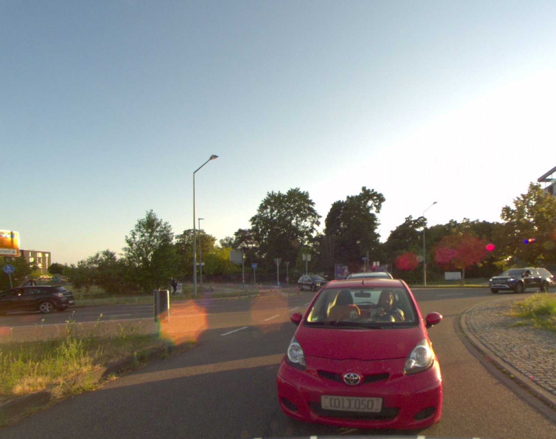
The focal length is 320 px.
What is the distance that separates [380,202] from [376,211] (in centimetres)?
150

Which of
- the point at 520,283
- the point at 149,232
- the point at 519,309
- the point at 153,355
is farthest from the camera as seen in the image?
the point at 149,232

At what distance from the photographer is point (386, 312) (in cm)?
411

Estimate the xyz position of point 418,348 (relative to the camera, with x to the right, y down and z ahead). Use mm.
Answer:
(1402, 1261, 2865)

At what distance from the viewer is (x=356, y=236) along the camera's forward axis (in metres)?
48.6

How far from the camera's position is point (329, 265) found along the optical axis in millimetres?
50495

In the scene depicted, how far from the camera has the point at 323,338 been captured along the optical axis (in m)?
3.31

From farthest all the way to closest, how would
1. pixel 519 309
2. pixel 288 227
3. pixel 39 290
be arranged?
1. pixel 288 227
2. pixel 39 290
3. pixel 519 309

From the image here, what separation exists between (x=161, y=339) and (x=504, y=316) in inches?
411

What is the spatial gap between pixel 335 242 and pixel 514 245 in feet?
82.2

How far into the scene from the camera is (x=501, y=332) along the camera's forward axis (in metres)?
7.01

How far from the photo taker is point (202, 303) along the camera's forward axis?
2056cm

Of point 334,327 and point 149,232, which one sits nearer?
point 334,327

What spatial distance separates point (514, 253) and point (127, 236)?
44.2m

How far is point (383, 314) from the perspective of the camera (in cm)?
416

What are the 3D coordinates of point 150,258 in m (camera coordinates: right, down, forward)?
(-10.96, 3.53, 29.08)

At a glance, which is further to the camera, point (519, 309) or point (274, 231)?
point (274, 231)

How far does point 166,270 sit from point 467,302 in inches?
1028

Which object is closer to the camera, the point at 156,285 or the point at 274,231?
the point at 156,285

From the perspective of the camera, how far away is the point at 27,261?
2749 cm

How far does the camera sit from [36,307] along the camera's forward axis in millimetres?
16621

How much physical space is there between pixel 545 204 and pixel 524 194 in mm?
2667

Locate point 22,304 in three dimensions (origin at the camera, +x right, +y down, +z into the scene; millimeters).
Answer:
(-12284, 4225, 16490)
